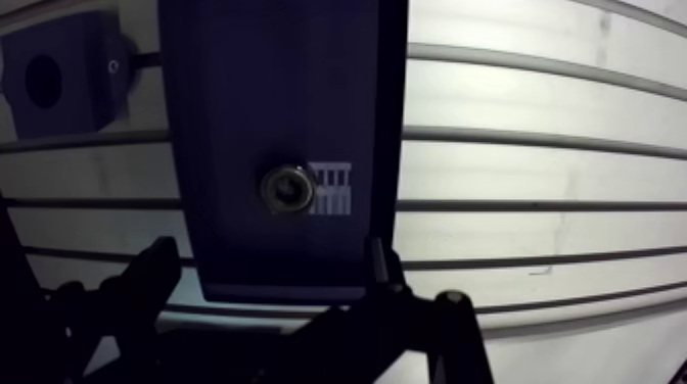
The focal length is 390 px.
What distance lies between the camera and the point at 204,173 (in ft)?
0.77

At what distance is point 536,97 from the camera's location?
219mm

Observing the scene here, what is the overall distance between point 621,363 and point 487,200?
1.025 feet

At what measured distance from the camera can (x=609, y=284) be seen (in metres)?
0.30

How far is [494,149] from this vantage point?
0.779 ft

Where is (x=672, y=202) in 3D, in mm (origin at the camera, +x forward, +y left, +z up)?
(263, -304, 0)

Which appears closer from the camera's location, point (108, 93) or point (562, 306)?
point (108, 93)

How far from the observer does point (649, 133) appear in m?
0.23

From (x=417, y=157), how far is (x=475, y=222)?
2.62 inches

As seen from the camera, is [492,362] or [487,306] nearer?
[487,306]

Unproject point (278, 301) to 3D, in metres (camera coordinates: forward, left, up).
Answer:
(0.255, 0.041, -0.066)

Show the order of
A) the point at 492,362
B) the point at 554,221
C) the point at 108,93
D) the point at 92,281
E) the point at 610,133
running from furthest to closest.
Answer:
the point at 492,362
the point at 92,281
the point at 554,221
the point at 610,133
the point at 108,93

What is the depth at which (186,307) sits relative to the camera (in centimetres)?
30.7

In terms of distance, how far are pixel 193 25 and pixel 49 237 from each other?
0.23 metres

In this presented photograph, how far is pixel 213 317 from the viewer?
12.04 inches

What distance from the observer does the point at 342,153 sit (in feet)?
0.76

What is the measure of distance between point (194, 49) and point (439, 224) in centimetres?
19.3

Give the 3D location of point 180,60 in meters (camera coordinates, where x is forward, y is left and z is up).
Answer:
(0.199, 0.090, 0.080)

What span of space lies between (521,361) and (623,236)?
5.98 inches

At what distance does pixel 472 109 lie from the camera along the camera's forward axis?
0.22 m

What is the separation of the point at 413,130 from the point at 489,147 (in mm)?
51

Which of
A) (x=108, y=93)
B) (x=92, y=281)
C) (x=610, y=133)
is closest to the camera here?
(x=108, y=93)

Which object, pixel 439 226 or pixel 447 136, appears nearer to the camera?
pixel 447 136
